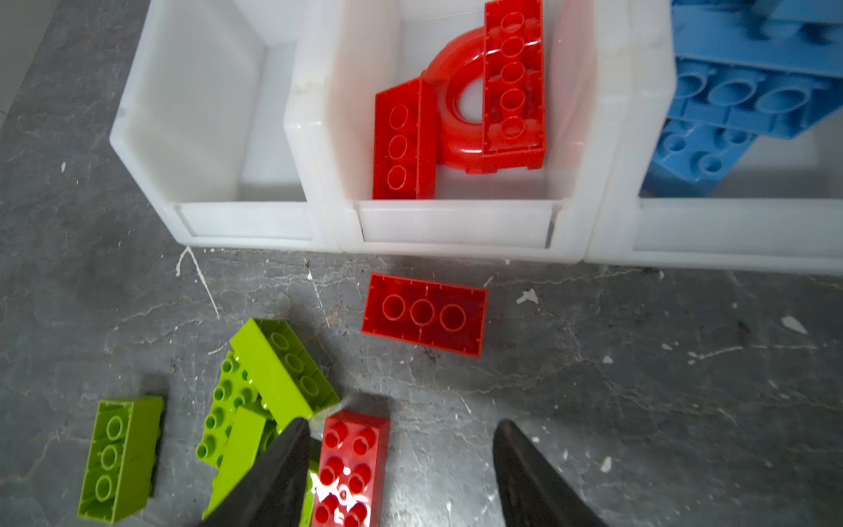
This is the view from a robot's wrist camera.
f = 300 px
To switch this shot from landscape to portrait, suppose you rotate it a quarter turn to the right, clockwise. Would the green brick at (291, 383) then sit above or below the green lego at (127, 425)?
below

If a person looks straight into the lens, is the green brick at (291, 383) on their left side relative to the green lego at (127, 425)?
yes

